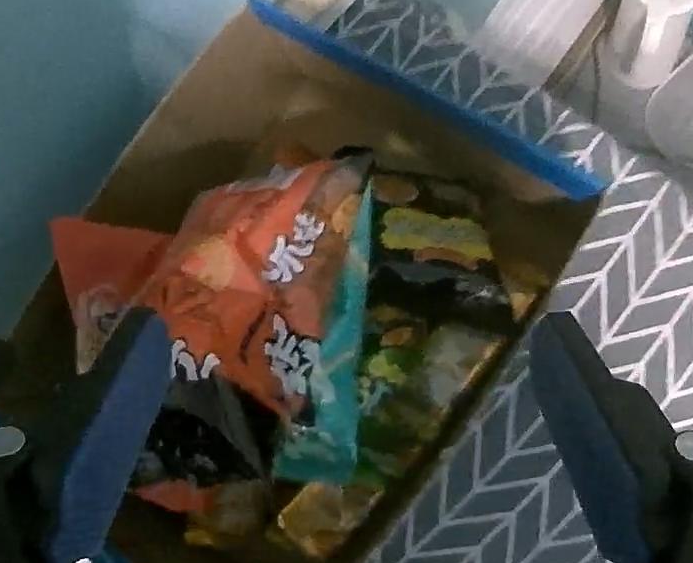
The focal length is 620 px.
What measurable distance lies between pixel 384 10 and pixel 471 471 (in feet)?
1.045

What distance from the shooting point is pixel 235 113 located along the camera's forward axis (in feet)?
1.213

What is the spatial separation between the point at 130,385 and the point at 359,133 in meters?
0.320

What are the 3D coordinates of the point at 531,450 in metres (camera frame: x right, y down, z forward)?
(0.107, 0.103, 0.344)

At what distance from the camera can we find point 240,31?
1.075 feet

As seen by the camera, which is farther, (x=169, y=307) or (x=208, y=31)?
(x=208, y=31)

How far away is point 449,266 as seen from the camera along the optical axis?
30.3 centimetres

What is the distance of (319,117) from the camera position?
1.334 feet

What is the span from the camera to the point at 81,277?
30.6cm

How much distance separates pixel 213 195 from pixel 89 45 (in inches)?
5.63

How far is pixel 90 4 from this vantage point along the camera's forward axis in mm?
293

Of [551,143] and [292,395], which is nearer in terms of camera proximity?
[292,395]

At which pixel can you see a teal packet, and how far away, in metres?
(334, 388), 0.254 metres

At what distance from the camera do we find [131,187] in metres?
0.335

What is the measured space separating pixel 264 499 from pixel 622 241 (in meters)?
0.264

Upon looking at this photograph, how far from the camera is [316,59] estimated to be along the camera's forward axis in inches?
13.35

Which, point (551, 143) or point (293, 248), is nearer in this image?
point (293, 248)

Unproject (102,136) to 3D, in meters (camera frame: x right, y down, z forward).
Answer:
(-0.159, -0.090, 0.372)
